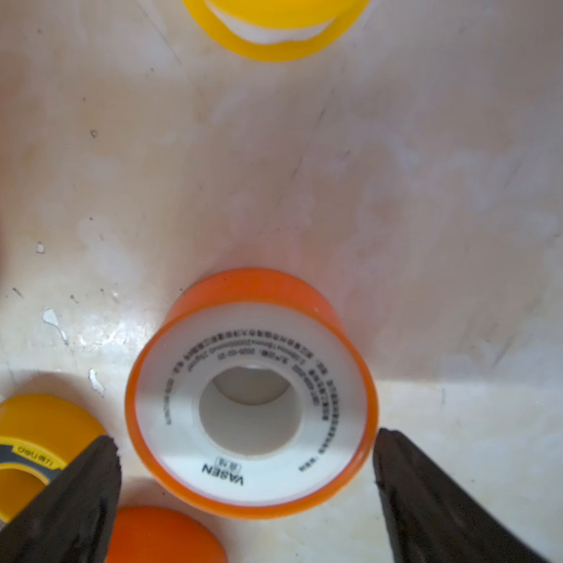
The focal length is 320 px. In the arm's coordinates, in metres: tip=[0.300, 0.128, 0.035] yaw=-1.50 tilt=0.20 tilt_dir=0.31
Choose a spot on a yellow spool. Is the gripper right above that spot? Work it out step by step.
Yellow spool: pixel (37, 430)
Going straight down, the gripper lands at: (253, 431)
Error right in the picture ≈ -0.076 m
Error up in the picture ≈ -0.007 m
Picture right, in the arm's axes = (cos(yaw), sin(yaw)) = (cos(-1.50), sin(-1.50)) = (0.071, -0.997)
Picture up, in the arm's axes = (-sin(yaw), cos(yaw)) = (0.997, 0.071)
Move = error right · picture right + error up · picture up = -0.076 · (0.071, -0.997) + (-0.007) · (0.997, 0.071) = (-0.012, 0.075) m
New position = tip + move = (0.300, 0.128) + (-0.012, 0.075) = (0.288, 0.203) m
Distance to move = √((-0.012)² + 0.075²) = 0.076 m
Lined up (within 0.02 m)? 0.076 ≥ 0.02, so no
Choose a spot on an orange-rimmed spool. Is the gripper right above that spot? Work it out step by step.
Orange-rimmed spool: pixel (225, 430)
Going straight down, the gripper lands at: (253, 431)
Error right in the picture ≈ -0.009 m
Error up in the picture ≈ -0.002 m
Picture right, in the arm's axes = (cos(yaw), sin(yaw)) = (cos(-1.50), sin(-1.50)) = (0.071, -0.997)
Picture up, in the arm's axes = (-sin(yaw), cos(yaw)) = (0.997, 0.071)
Move = error right · picture right + error up · picture up = -0.009 · (0.071, -0.997) + (-0.002) · (0.997, 0.071) = (-0.003, 0.009) m
New position = tip + move = (0.300, 0.128) + (-0.003, 0.009) = (0.297, 0.137) m
Distance to move = √((-0.003)² + 0.009²) = 0.009 m
Lined up (within 0.02 m)? 0.009 < 0.02, so yes
